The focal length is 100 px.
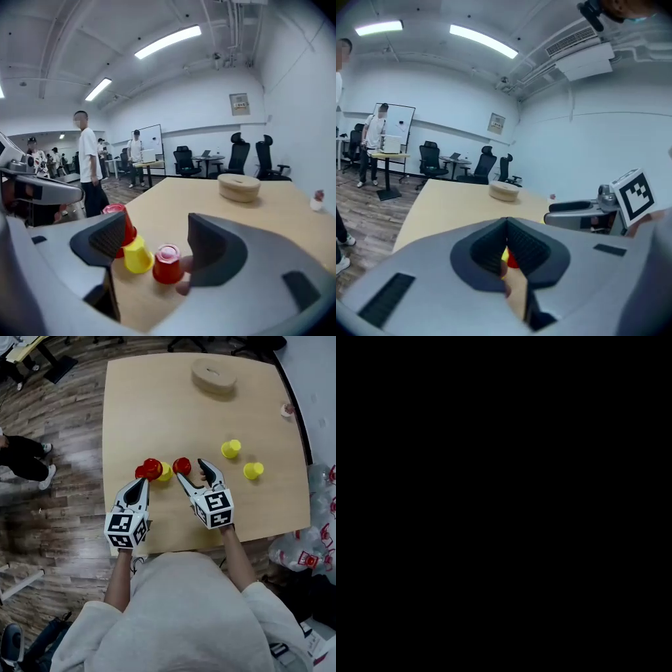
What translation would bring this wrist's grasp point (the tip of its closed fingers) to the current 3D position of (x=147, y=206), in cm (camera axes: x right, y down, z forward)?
(-7.6, 13.5, 33.8)

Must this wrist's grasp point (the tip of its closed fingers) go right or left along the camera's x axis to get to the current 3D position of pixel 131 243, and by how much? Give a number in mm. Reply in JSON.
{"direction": "left", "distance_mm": 52}

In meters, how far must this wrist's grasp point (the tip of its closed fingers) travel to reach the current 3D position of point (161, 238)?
0.233

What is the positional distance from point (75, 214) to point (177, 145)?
3037 millimetres

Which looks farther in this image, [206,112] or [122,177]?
[122,177]

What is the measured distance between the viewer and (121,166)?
3.680 meters

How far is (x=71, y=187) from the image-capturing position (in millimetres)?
103

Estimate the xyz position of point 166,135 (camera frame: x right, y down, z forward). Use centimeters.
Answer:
(-2.0, -101.6, 300.9)

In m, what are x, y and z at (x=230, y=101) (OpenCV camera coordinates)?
(1.562, -1.606, 1.975)

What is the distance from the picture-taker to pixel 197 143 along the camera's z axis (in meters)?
2.690

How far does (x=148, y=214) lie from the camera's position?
1.281ft

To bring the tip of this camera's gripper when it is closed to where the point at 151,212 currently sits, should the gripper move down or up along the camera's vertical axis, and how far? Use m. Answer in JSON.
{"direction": "down", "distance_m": 0.143}

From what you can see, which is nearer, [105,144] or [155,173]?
[155,173]

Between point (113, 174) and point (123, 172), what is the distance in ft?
2.282

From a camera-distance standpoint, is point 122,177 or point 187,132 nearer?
point 187,132

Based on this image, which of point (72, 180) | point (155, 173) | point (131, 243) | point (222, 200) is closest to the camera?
point (131, 243)

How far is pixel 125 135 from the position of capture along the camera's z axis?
143.81 inches

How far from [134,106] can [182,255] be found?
4061 millimetres

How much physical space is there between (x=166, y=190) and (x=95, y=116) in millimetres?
4855

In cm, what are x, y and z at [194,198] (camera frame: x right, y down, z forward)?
(13.8, 15.6, 49.5)

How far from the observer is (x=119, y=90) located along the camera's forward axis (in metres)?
2.678

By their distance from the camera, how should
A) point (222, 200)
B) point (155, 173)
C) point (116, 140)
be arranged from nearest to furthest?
1. point (222, 200)
2. point (155, 173)
3. point (116, 140)

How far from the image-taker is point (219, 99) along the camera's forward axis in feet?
6.777

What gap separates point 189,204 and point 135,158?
2.336 m

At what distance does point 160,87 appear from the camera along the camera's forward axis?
2592mm

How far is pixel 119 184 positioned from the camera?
2.928 meters

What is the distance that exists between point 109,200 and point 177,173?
1.742 meters
